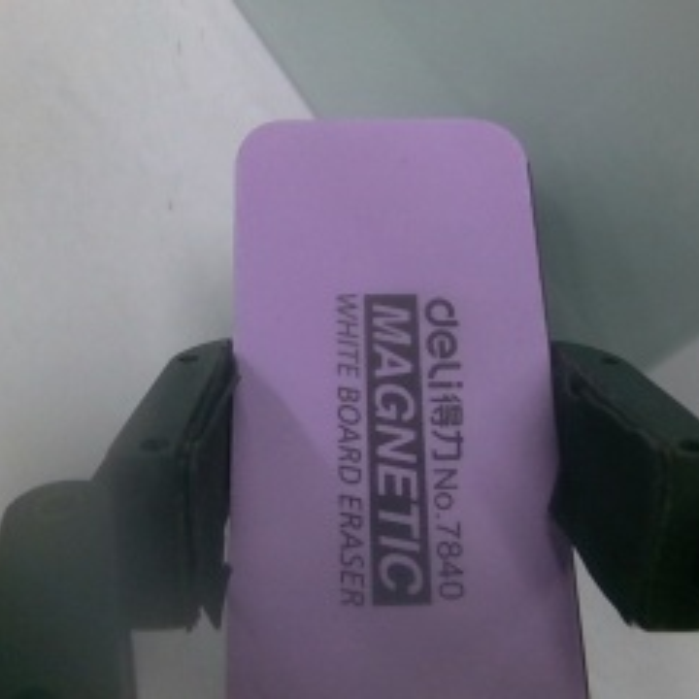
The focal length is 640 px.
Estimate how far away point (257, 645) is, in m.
0.078
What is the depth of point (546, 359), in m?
0.087
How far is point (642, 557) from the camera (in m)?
0.070
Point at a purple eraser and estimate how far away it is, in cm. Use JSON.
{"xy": [400, 592], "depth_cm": 7.9}
